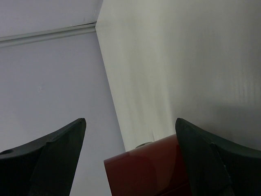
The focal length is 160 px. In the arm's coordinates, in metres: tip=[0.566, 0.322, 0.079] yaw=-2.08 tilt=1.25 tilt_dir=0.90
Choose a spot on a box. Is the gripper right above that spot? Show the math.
Box: pixel (152, 168)
Going straight down, the gripper lands at: (187, 105)
Error right in the picture ≈ 0.047 m, after correcting for the viewing angle (in raw pixels, the point is left of the landing spot)
Error up in the picture ≈ -0.005 m
Picture right, in the arm's axes = (cos(yaw), sin(yaw)) = (cos(-2.08), sin(-2.08)) = (-0.487, -0.873)
Picture up, in the arm's axes = (-sin(yaw), cos(yaw)) = (0.873, -0.487)
Move = error right × picture right + error up × picture up = 0.047 × (-0.487, -0.873) + (-0.005) × (0.873, -0.487) = (-0.027, -0.039) m
Goal = tip + move = (0.566, 0.322) + (-0.027, -0.039) = (0.539, 0.283) m
Length of the move = √((-0.027)² + (-0.039)²) = 0.047 m
Lined up (within 0.02 m)? 0.047 ≥ 0.02, so no
